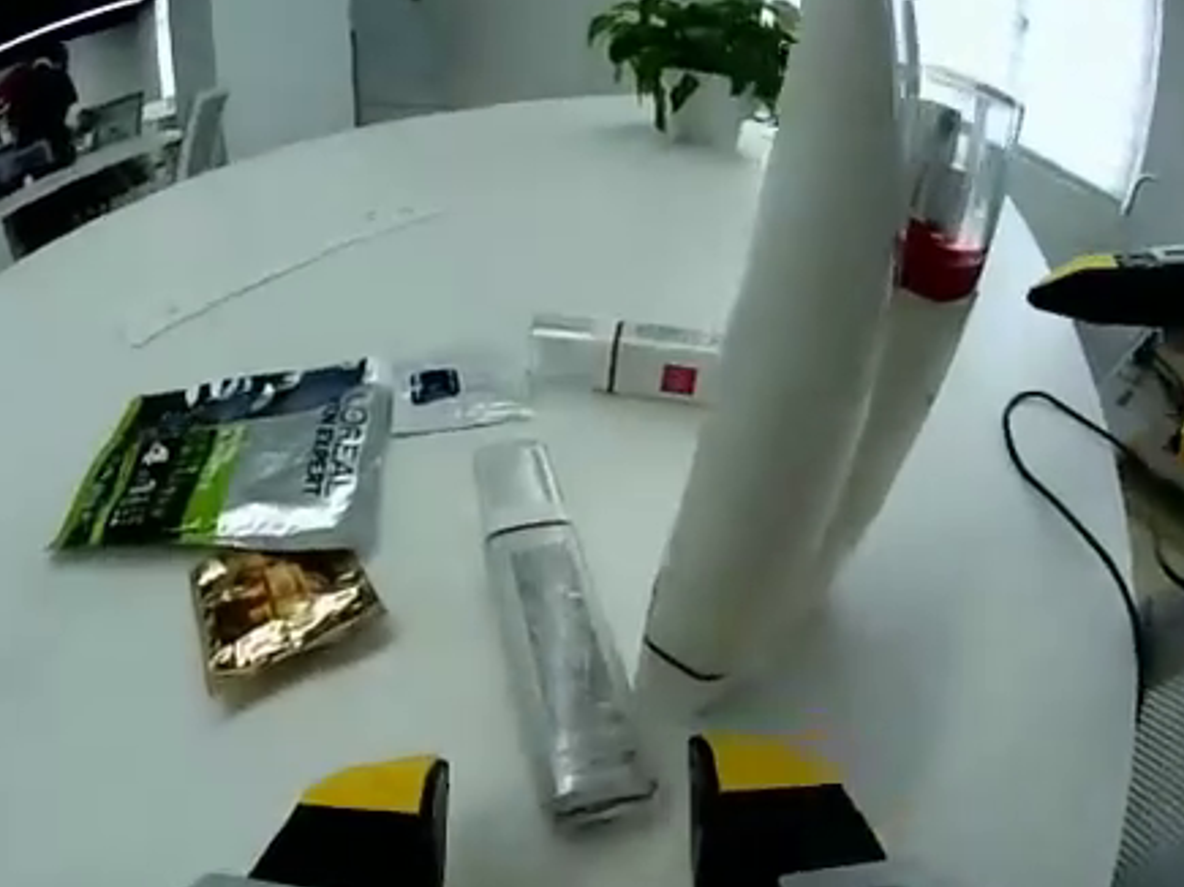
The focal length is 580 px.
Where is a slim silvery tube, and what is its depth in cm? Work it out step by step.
Position in the image: (553, 632)
Edge pixels: (501, 643), (604, 615)
Apparent size = √((604 − 501)² + (643 − 615)²) = 107 px
True size ≈ 2.8 cm
Distance = focal length × true size / apparent size = 580 × 2.8 / 107 = 15.2 cm
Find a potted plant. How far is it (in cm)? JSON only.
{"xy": [698, 31], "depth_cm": 64.6}
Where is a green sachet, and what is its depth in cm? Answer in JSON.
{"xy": [227, 458], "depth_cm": 22.1}
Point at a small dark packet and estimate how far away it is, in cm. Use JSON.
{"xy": [439, 390], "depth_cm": 26.3}
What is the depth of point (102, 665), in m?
0.152
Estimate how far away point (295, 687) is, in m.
0.157
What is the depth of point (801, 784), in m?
0.080
